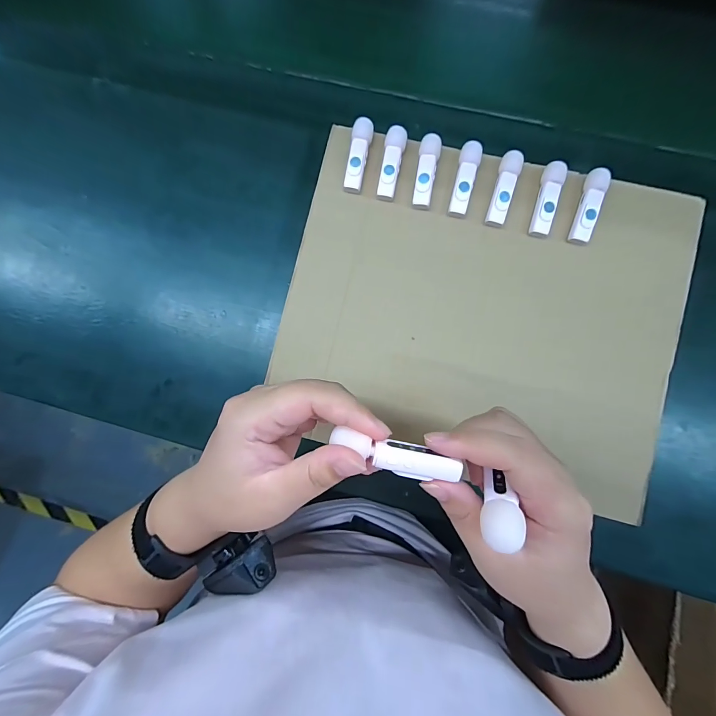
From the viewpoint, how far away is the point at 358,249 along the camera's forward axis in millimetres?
337

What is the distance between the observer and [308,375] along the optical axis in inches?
13.01

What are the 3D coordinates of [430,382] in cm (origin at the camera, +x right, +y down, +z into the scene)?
(6.7, 2.3, 32.7)

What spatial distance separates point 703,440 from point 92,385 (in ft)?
1.984

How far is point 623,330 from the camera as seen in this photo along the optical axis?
0.314 m

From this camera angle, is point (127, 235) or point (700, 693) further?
point (700, 693)

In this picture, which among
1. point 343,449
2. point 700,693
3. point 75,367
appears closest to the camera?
point 343,449

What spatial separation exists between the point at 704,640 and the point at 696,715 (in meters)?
0.102

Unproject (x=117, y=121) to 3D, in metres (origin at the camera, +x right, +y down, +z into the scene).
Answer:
(-0.261, -0.256, 0.382)

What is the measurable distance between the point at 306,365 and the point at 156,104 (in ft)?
1.094

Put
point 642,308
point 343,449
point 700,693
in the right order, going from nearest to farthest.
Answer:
point 343,449
point 642,308
point 700,693

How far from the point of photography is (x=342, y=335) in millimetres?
334

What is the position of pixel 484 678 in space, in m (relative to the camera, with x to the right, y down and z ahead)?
(0.080, 0.203, 0.224)

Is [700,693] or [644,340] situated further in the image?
[700,693]

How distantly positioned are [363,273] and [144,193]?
26.2 centimetres

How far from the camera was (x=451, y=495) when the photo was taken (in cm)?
18.2

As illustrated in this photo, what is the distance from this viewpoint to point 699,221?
311mm

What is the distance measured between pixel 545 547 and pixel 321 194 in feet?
1.065

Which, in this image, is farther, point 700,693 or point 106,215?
point 700,693

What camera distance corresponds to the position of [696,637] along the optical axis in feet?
1.723

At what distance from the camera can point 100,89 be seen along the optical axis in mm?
380

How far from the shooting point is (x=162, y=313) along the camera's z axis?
14.59 inches

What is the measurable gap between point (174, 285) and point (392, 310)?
0.232 meters
